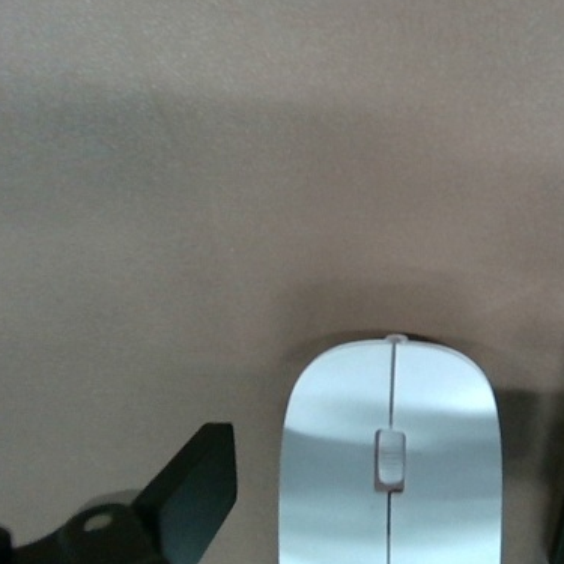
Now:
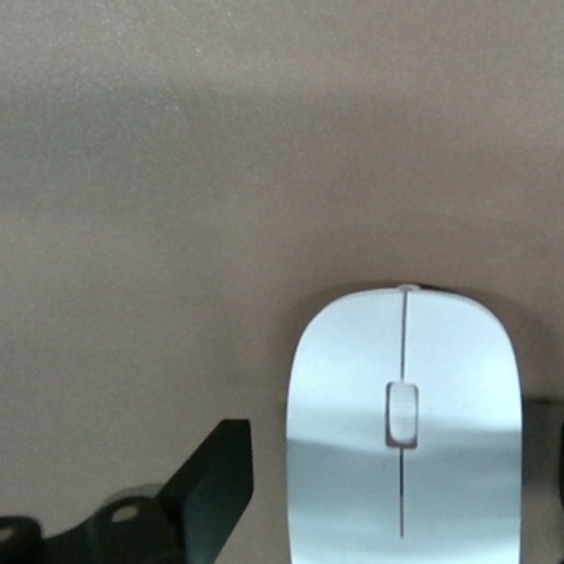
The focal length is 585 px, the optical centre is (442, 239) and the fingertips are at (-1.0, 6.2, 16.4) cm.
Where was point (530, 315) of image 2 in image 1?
[510, 362]
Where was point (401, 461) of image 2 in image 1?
[389, 503]
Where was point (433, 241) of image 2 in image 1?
[421, 293]
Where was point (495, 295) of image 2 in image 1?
[478, 344]
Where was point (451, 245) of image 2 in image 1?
[438, 298]
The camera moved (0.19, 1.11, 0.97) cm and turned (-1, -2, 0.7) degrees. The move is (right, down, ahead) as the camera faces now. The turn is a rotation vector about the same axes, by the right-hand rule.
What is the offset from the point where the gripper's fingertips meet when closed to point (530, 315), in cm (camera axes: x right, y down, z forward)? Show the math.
In image 1: (510, 362)
Lens distortion: small
Corrected for the turn = (510, 362) rotated by (1, 2, -0.7) degrees = (532, 351)
Disparity in y = 351 - 315 = 36 px
Pixels from centre = 351 - 239 = 112 px
Depth = (focal length * move down - pixels from centre * move ahead) / disparity = (585 * 1.11 - 112 * 0.97) / 36 = (649.35 - 108.64) / 36 = 540.71 / 36 = 15.0 cm
Right of the camera = (x - centre x) * depth / focal length = (530 - 442) * 15.0 / 585 = 2.3 cm
Down from the camera = (y - centre y) * depth / focal length = (315 - 239) * 15.0 / 585 = 1.9 cm
Offset = (right, down, depth) - fingertips = (2.3, 1.9, 15.0) - (-1.0, 6.2, 16.4) = (3.3, -4.3, -1.4) cm
Between the fingers? no
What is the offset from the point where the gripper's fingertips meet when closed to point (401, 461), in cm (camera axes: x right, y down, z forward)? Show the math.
In image 1: (389, 503)
Lens distortion: small
Corrected for the turn = (389, 503) rotated by (1, 2, -0.7) degrees = (413, 491)
Disparity in y = 491 - 461 = 30 px
Pixels from centre = 491 - 239 = 252 px
Depth = (focal length * move down - pixels from centre * move ahead) / disparity = (585 * 1.11 - 252 * 0.97) / 30 = (649.35 - 244.44) / 30 = 404.91 / 30 = 13.5 cm
Right of the camera = (x - centre x) * depth / focal length = (401 - 442) * 13.5 / 585 = -0.9 cm
Down from the camera = (y - centre y) * depth / focal length = (461 - 239) * 13.5 / 585 = 5.1 cm
Offset = (right, down, depth) - fingertips = (-0.9, 5.1, 13.5) - (-1.0, 6.2, 16.4) = (0.1, -1.1, -2.9) cm
Between the fingers? maybe
